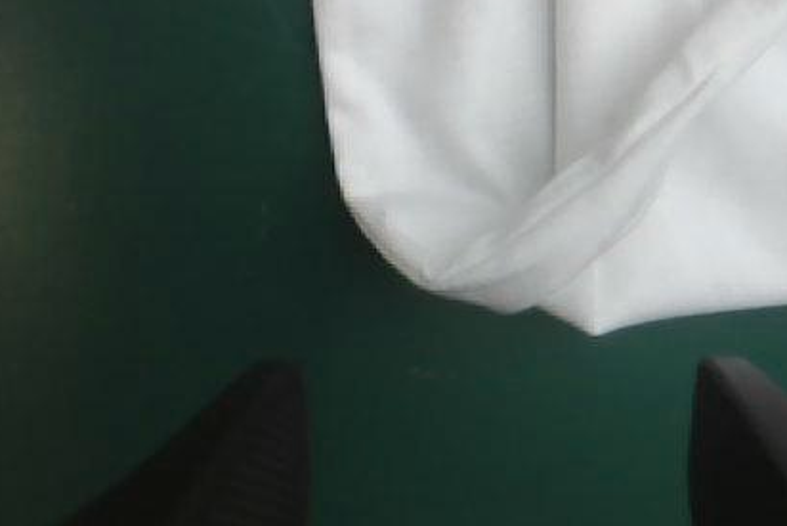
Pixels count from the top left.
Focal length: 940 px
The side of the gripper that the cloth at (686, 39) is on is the right.
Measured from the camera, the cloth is 20.4 centimetres away.
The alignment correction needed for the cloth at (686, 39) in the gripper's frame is 4.0 centimetres to the right and 2.8 centimetres up.
